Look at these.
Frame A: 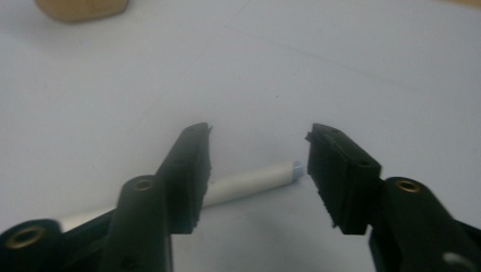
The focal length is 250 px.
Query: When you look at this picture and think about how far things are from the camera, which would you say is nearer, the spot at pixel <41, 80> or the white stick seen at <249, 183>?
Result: The white stick seen at <249, 183> is nearer the lens.
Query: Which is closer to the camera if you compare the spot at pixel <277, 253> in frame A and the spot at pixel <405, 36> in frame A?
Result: That's the spot at pixel <277, 253> in frame A.
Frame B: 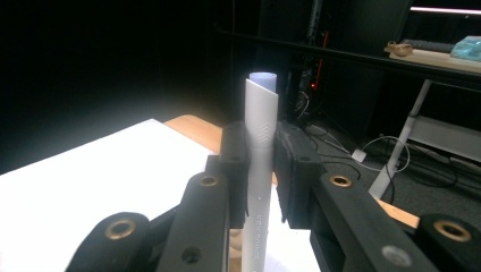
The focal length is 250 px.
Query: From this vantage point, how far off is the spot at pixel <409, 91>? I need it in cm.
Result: About 135.0 centimetres.
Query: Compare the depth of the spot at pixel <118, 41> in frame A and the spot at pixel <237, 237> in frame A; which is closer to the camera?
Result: The spot at pixel <237, 237> in frame A sits closer.
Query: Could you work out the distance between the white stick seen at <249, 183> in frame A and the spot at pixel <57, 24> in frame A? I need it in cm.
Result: It's about 21.9 centimetres.
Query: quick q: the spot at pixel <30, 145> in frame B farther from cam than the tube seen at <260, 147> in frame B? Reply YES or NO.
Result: YES.
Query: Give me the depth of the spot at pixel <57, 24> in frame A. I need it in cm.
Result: About 21.4 centimetres from the camera.
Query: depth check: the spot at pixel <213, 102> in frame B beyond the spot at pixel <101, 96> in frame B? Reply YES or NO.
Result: YES.
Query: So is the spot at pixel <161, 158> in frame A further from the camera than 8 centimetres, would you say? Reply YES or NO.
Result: YES.
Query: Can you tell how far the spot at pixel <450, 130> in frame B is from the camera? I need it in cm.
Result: Maybe 126.5 centimetres.
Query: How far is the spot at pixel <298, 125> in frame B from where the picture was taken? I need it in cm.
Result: About 188.3 centimetres from the camera.
